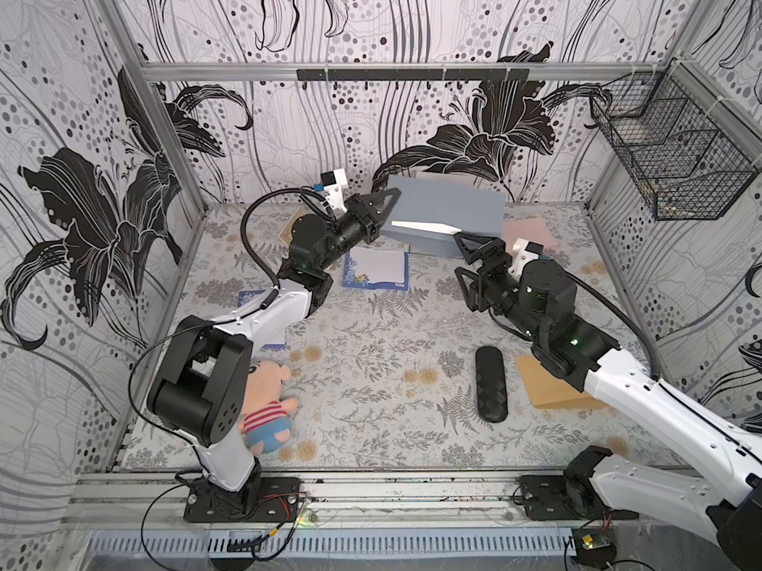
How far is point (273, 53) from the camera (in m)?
0.920
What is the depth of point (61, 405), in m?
0.738
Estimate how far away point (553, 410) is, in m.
0.855
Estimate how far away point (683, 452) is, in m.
0.460
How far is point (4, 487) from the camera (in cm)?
63.2
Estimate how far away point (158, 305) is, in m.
1.067
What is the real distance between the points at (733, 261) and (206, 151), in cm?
122.2
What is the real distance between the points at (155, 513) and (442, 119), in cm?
100.3
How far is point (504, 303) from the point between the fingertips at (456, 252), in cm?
14.6
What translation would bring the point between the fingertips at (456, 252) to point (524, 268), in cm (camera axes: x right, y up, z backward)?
6.0, -1.8, 17.5
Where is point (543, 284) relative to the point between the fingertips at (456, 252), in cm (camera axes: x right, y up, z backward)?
7.7, -3.7, 19.8
